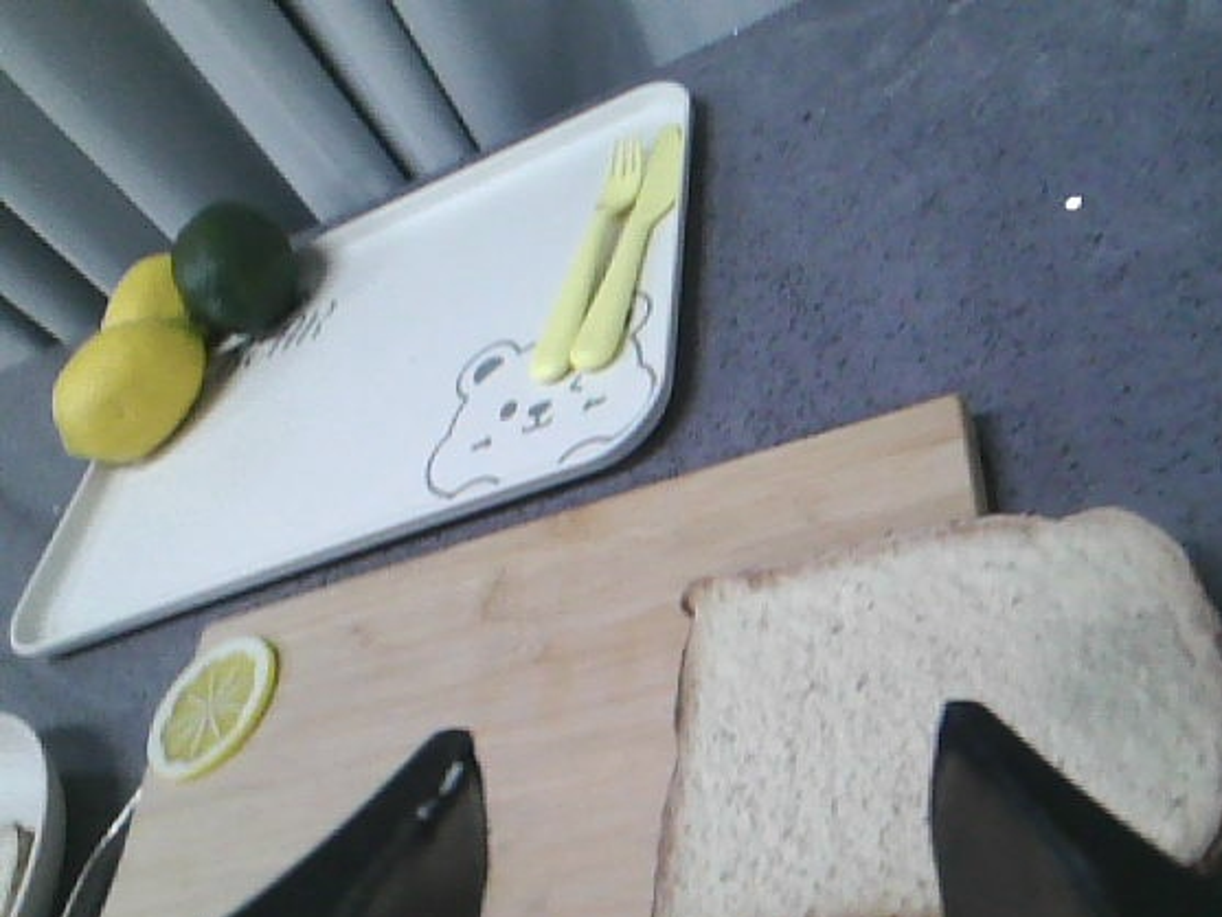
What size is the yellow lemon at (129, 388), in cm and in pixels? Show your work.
True size ≈ 7.5 cm
Edge pixels: (129, 323), (129, 461)
Size in pixels = 461 - 323 = 138 px
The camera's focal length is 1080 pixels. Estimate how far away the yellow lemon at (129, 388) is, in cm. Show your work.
Distance = focal length × true size / size in pixels = 1080 × 7.5 / 138 = 58.7 cm
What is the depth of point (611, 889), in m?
0.29
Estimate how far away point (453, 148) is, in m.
0.68
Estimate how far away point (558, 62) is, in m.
0.66
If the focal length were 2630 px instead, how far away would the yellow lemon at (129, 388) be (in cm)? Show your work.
Distance = focal length × true size / size in pixels = 2630 × 7.5 / 138 = 142.9 cm
